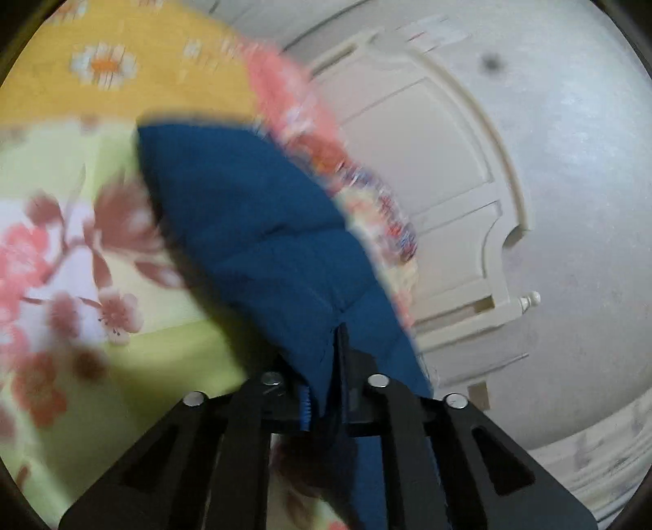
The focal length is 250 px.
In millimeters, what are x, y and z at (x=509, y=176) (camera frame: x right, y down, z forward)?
(709, -361, 747)

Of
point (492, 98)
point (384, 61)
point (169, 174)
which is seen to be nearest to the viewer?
point (169, 174)

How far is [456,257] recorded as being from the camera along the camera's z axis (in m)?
0.895

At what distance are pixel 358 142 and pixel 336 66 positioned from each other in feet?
1.823

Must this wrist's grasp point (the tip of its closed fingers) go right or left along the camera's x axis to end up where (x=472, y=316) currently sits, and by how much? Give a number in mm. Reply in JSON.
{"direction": "right", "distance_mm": 570}

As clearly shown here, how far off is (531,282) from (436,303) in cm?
43.4

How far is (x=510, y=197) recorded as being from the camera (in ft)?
2.479

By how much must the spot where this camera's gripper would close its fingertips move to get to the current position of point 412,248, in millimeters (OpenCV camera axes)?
(273, -99, 653)

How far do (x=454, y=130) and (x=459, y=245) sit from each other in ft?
1.607

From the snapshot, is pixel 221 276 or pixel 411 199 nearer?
pixel 221 276

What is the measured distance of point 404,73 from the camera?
2.952 feet

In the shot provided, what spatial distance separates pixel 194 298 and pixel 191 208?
42 mm

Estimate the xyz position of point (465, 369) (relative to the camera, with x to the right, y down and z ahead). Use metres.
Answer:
(0.606, 0.443, 0.921)

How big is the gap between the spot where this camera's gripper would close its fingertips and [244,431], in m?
0.079

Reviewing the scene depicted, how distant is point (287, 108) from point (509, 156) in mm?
860

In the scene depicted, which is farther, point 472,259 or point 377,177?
point 377,177

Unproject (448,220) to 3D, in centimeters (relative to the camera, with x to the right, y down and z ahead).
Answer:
(47.3, -18.9, 90.1)

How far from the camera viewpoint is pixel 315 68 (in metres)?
1.123

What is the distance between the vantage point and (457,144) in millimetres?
840

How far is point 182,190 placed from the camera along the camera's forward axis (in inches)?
4.02

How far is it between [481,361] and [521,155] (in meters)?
0.898

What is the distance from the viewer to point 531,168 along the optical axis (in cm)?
72.7

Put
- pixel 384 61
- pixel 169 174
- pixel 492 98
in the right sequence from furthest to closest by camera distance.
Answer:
pixel 384 61
pixel 492 98
pixel 169 174

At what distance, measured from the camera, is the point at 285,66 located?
0.857 meters

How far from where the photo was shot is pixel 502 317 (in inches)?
31.06

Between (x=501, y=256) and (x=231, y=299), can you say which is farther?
(x=501, y=256)

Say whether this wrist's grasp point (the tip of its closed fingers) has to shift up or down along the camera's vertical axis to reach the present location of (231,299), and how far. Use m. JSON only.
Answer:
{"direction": "up", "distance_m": 0.021}
